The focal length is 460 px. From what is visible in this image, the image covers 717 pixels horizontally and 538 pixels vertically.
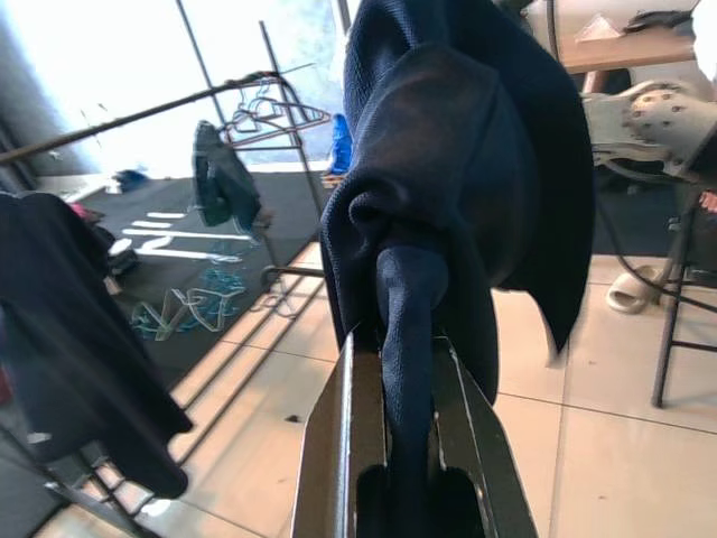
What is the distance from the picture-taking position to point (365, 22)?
0.456 feet

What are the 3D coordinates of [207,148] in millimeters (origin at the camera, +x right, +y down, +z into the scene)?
(-368, -287, 1095)

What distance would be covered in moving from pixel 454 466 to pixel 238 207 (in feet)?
3.78

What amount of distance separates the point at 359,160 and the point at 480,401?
5.7 centimetres

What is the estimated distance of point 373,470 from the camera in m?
0.06

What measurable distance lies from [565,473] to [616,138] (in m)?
0.88

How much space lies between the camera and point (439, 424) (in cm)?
6.8

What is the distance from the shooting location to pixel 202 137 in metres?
1.09

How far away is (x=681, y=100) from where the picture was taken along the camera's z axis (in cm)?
33.7

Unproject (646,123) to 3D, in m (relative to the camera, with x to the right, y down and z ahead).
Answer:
(0.218, -0.110, 0.344)

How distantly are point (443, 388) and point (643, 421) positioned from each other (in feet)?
3.99

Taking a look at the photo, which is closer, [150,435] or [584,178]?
[584,178]

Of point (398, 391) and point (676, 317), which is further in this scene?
point (676, 317)

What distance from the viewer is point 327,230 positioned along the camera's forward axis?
0.325ft

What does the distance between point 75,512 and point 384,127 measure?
1.36 m

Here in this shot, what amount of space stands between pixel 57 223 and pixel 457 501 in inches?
35.97

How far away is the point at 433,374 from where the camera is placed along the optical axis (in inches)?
3.04

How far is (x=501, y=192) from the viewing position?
12.3 centimetres

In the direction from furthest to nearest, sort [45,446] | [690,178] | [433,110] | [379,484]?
[45,446]
[690,178]
[433,110]
[379,484]

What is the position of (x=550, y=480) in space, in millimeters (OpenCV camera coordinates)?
(411, 460, 979)

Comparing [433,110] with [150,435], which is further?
[150,435]

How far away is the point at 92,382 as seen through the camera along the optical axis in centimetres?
81.9

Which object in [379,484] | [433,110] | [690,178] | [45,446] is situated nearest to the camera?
[379,484]
